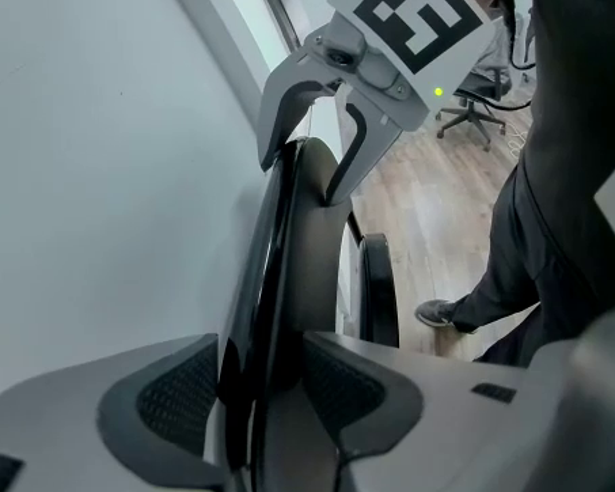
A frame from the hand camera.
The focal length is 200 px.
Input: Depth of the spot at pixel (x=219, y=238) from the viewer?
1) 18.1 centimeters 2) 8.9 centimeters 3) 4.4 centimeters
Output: 1
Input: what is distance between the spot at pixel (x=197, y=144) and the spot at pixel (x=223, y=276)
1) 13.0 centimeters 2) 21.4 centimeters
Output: 1
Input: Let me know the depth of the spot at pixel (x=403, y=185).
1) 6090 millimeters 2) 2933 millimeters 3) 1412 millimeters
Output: 3
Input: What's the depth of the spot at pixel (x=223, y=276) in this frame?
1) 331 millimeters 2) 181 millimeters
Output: 2
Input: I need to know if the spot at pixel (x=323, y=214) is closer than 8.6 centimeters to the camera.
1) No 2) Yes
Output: 1
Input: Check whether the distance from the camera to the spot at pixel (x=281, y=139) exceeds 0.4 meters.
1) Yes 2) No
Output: 2
